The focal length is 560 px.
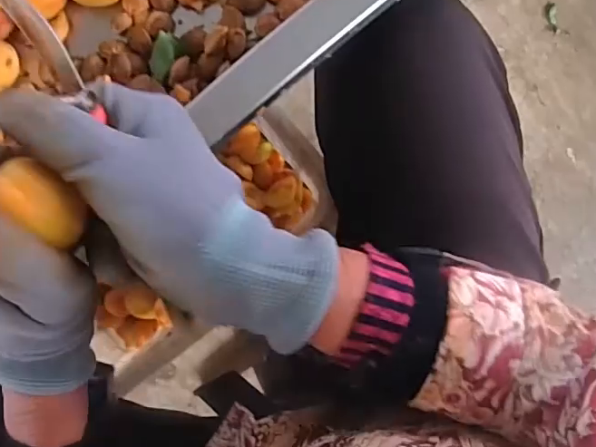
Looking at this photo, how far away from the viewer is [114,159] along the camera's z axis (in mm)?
186

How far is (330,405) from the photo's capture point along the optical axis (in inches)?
10.82

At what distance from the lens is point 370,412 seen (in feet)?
0.83

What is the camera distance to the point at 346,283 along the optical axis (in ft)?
0.68

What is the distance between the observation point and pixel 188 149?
212 millimetres

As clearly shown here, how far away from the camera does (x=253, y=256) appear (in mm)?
194

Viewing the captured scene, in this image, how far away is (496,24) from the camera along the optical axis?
2.368 ft

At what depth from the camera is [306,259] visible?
7.83 inches

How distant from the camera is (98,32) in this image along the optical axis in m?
0.37
